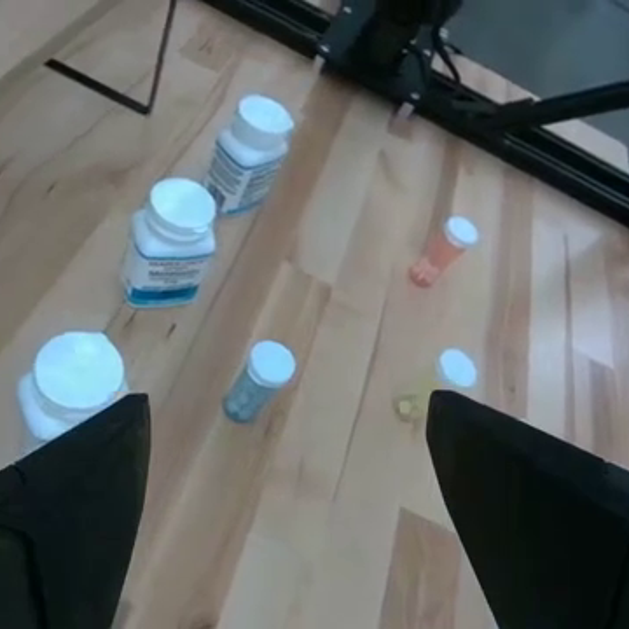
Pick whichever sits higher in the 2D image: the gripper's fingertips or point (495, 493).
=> the gripper's fingertips
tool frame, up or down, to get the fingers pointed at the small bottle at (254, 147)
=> up
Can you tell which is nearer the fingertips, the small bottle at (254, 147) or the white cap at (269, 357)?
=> the white cap
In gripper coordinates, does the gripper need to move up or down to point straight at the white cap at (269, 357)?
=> down
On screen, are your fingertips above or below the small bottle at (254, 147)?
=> below
